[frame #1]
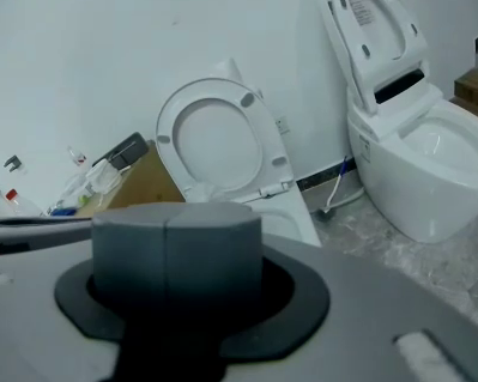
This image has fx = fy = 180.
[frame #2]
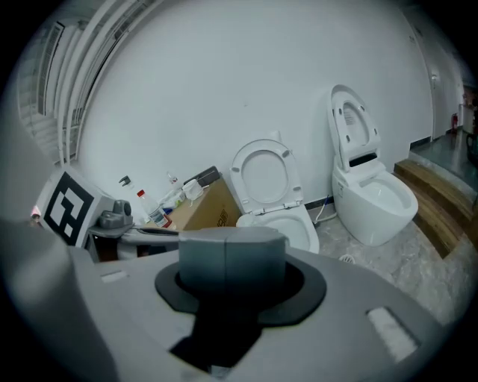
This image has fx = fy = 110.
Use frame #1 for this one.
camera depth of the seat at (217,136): 49.5 cm
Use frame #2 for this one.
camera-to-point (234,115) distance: 69.7 cm
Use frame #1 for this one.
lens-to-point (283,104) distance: 73.2 cm
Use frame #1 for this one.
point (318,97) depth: 72.2 cm
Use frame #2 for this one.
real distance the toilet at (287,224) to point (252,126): 69.6 cm
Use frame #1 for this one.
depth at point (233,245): 6.2 cm
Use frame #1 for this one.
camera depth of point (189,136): 48.9 cm
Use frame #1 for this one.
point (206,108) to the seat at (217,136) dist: 8.9 cm
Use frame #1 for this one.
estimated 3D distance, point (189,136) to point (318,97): 60.0 cm
